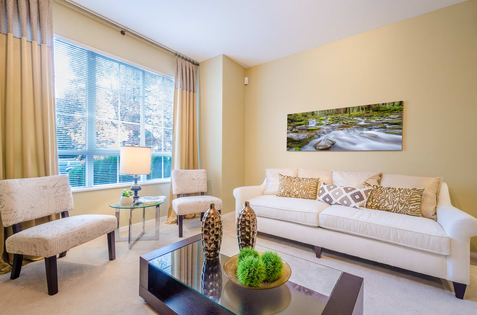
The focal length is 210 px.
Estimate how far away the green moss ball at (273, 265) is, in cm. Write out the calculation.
Endpoints: (269, 251), (275, 281)
True size ≈ 16.9 cm
Apparent size = √((275 - 269)² + (281 - 251)²) = 31 px
Depth = focal length × true size / apparent size = 210 × 16.9 / 31 = 114.5 cm
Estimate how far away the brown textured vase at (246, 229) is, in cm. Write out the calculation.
Endpoints: (246, 201), (246, 247)
True size ≈ 31.5 cm
Apparent size = 247 - 201 = 46 px
Depth = focal length × true size / apparent size = 210 × 31.5 / 46 = 143.8 cm
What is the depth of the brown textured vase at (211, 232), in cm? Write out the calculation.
Endpoints: (211, 203), (211, 260)
True size ≈ 38.7 cm
Apparent size = 260 - 203 = 57 px
Depth = focal length × true size / apparent size = 210 × 38.7 / 57 = 142.6 cm
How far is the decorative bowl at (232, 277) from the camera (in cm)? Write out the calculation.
Endpoints: (223, 268), (290, 278)
True size ≈ 38.5 cm
Apparent size = √((290 - 223)² + (278 - 268)²) = 68 px
Depth = focal length × true size / apparent size = 210 × 38.5 / 68 = 118.9 cm
